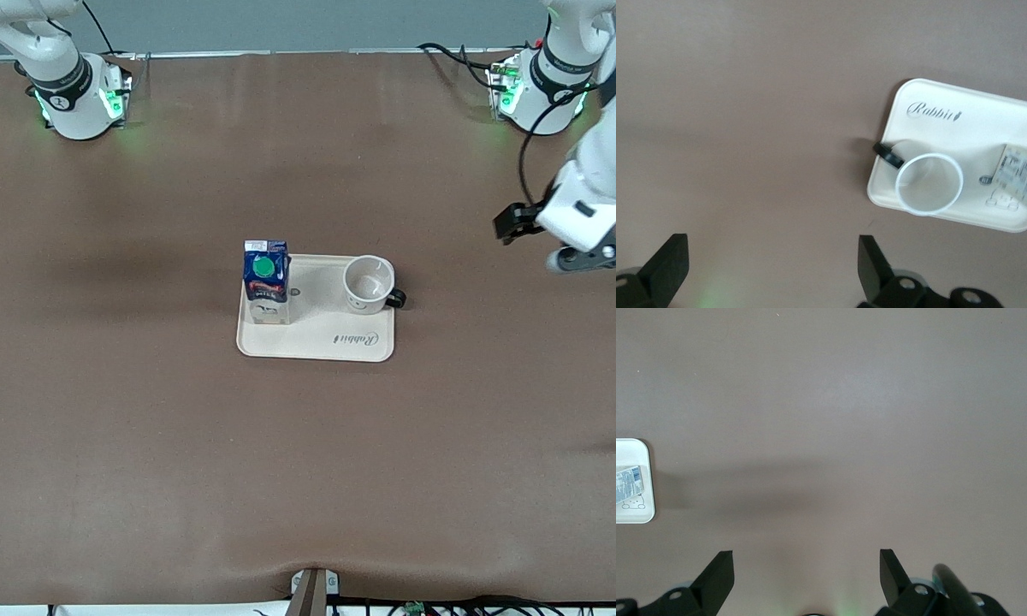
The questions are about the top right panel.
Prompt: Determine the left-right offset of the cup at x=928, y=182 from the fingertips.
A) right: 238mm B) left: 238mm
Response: A

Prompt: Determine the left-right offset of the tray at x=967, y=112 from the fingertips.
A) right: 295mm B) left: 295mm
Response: A

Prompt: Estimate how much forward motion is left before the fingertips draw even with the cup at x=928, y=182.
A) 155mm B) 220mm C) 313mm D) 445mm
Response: C

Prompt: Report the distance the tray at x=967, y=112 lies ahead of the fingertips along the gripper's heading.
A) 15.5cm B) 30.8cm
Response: B

